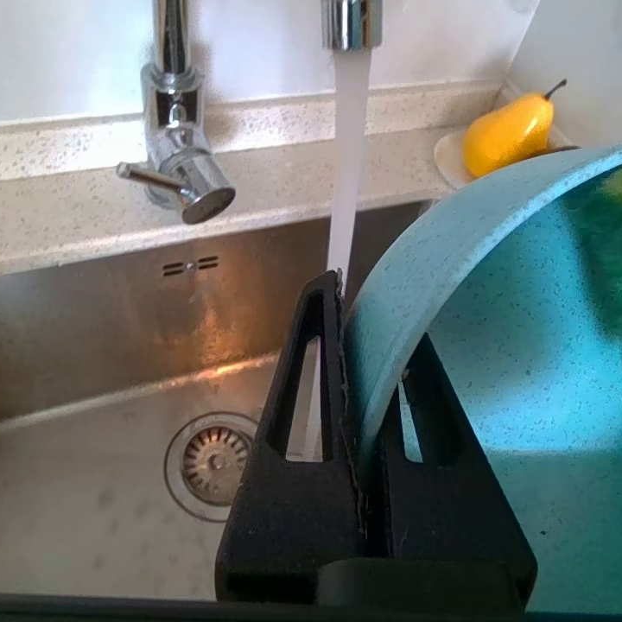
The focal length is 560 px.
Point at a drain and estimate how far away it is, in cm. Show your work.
Position in the image: (209, 447)
Opposite edges: (188, 511), (221, 412)
Size in the image = √((221 - 188)² + (511 - 412)²) = 104 px
Real size ≈ 10.5 cm
Depth = focal length · real size / size in the image = 560 · 10.5 / 104 = 56.5 cm
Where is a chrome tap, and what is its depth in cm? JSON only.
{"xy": [186, 182], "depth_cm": 40.1}
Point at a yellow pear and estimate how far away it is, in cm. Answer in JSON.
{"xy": [509, 132], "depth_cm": 51.4}
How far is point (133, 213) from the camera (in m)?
0.461
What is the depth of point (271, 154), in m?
0.535
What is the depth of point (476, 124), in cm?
54.1
